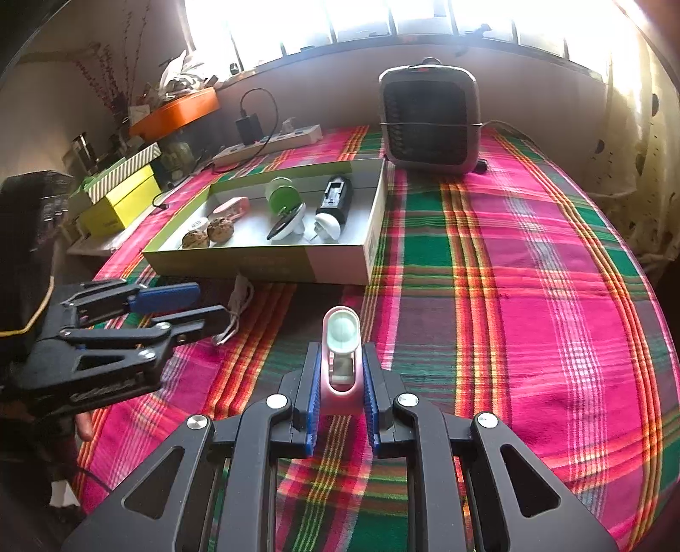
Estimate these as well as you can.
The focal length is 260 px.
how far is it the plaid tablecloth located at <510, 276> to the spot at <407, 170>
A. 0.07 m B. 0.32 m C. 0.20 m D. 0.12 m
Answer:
C.
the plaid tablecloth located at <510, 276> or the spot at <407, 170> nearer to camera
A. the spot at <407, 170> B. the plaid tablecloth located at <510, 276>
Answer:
B.
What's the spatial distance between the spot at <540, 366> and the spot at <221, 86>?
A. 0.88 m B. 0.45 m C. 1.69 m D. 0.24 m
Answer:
A.
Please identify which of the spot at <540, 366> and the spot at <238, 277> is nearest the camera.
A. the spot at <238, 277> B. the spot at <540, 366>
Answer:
B.
